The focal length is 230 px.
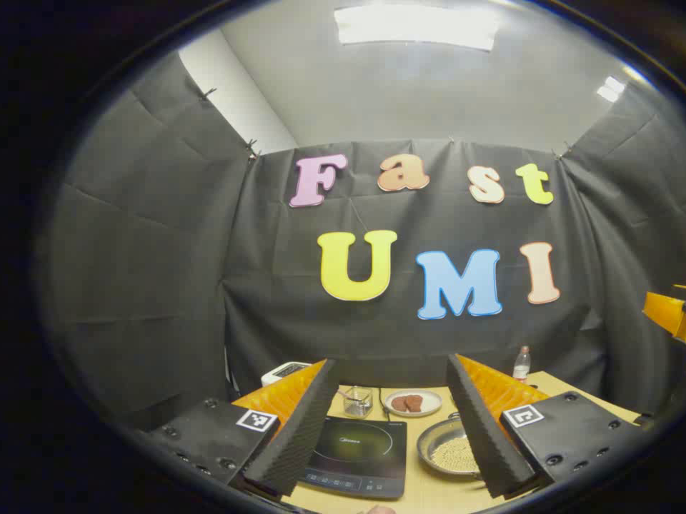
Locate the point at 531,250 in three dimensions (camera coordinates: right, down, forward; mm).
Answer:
(861, -42, 793)

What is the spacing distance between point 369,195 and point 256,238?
63.9 centimetres

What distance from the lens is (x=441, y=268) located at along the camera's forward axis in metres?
0.903

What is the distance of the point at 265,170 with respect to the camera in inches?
52.19

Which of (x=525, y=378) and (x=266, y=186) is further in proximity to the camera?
(x=266, y=186)

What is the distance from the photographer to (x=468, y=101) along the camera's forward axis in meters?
1.655

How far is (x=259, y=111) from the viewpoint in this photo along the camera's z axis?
2080 mm

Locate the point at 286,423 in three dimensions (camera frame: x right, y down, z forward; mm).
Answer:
(-29, 78, 70)

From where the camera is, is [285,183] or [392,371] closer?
[392,371]

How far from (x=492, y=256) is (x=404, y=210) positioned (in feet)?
1.564

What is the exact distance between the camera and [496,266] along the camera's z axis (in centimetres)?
83.4

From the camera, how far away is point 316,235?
3.549 ft

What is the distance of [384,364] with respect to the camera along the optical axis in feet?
2.825

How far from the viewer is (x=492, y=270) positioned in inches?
32.91

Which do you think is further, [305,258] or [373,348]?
[305,258]

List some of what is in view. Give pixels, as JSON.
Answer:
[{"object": "table", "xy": [428, 492]}, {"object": "cooktop", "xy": [356, 457]}]

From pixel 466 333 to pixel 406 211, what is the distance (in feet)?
2.227

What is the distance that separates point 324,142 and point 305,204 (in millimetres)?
2412
